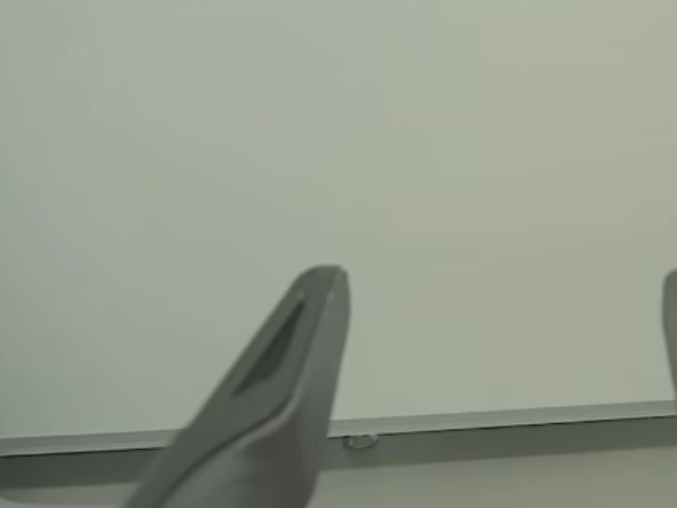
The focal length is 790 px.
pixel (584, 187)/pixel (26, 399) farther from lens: pixel (26, 399)
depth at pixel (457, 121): 657 millimeters
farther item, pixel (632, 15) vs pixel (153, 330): pixel (153, 330)
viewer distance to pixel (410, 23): 624 millimeters
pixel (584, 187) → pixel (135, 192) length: 383 millimeters
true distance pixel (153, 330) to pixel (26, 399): 142 millimeters
